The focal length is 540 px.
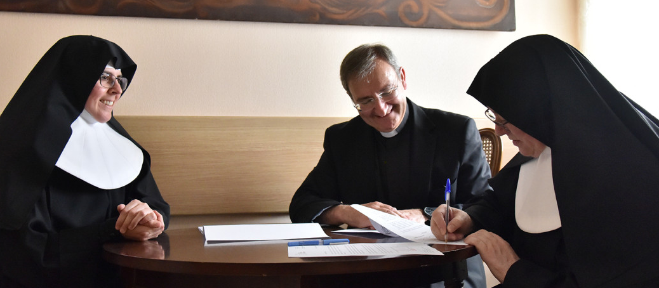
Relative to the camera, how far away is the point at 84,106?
196 cm

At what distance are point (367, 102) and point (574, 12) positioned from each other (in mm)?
1615

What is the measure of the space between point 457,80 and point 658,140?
1.76 m

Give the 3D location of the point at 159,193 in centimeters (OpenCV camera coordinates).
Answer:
(-71, 21, 222)

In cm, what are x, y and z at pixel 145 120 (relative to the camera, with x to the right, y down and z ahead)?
(-88, -11, 253)

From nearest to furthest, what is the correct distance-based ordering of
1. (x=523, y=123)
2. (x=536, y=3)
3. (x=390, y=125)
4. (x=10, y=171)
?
1. (x=523, y=123)
2. (x=10, y=171)
3. (x=390, y=125)
4. (x=536, y=3)

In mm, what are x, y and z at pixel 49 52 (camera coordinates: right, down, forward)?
(-994, -324, 1883)

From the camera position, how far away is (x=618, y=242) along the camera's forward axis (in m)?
1.21

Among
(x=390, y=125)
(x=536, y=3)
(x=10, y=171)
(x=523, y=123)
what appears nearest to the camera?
(x=523, y=123)

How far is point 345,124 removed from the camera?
8.36ft

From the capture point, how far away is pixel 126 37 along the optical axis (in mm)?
2544

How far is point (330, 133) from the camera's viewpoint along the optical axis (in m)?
2.55

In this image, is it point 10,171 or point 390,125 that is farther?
point 390,125

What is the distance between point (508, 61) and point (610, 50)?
1636 mm

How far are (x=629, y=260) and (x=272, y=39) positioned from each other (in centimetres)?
195

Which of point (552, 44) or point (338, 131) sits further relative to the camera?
point (338, 131)

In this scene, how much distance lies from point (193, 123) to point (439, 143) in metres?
1.16

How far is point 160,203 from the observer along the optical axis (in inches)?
82.4

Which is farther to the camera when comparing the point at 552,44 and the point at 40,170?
the point at 40,170

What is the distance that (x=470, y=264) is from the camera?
6.91 ft

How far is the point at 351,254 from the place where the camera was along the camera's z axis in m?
1.33

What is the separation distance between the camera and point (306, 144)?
273 cm

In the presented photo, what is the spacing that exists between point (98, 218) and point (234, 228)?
53 cm
